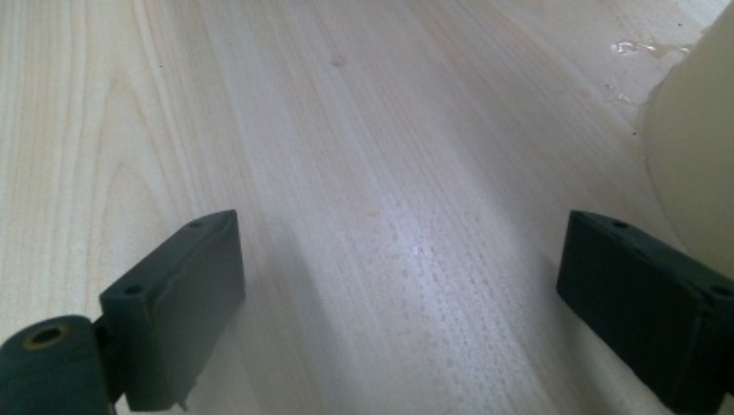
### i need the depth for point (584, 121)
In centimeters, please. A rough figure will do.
13

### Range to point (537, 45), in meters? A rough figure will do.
0.15

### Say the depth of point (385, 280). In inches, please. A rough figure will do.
4

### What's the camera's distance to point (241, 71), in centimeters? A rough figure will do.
14

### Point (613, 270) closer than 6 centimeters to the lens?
No

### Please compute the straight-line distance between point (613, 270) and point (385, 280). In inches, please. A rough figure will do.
2

